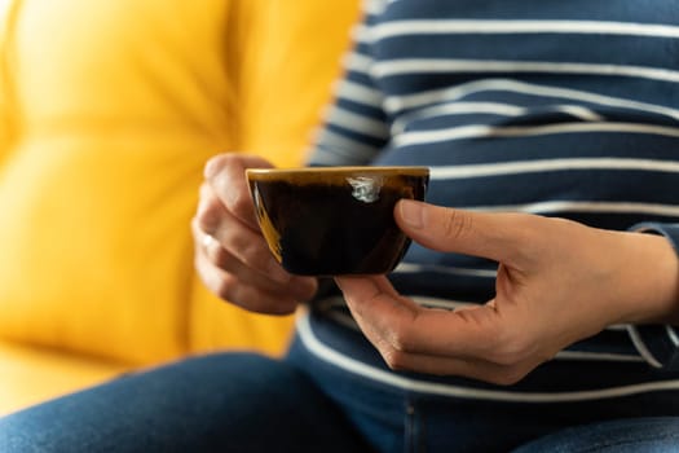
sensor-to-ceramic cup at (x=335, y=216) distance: 25 inches
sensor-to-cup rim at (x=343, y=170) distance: 24 inches
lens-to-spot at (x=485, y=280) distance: 31 inches
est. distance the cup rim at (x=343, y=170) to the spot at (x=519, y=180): 9 inches
